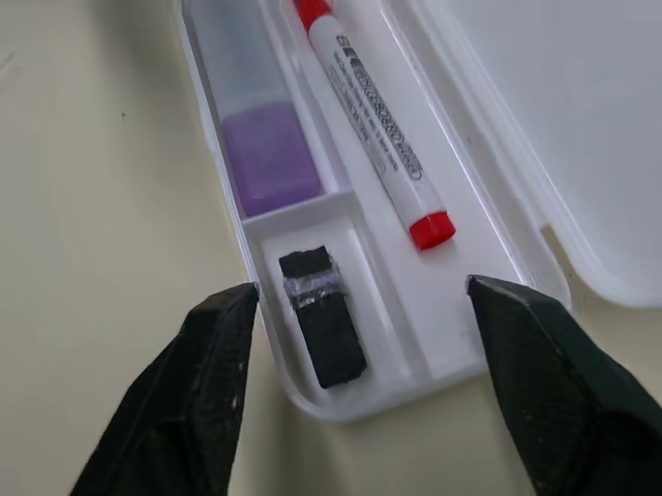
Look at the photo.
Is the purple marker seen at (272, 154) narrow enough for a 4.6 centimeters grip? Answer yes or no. yes
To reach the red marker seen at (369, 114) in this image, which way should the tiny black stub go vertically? up
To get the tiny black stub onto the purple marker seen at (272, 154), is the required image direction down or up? up
